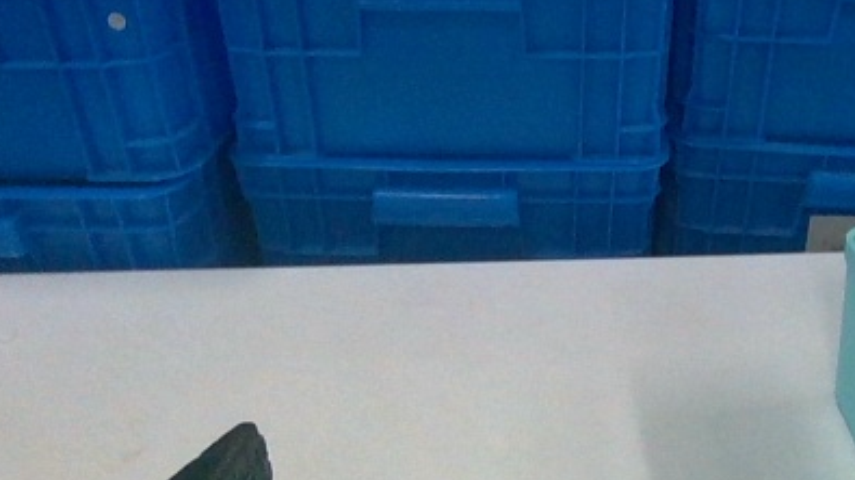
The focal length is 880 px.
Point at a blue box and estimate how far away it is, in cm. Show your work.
Position in the image: (507, 42)
Endpoints: (219, 4), (669, 4)
Size in the image = 669 - 219 = 450 px
Actual size: about 29.0 cm
Depth = focal length * actual size / size in the image = 880 * 29.0 / 450 = 56.7 cm
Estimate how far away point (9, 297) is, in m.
0.56
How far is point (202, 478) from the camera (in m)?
0.09
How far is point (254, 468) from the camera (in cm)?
9.7
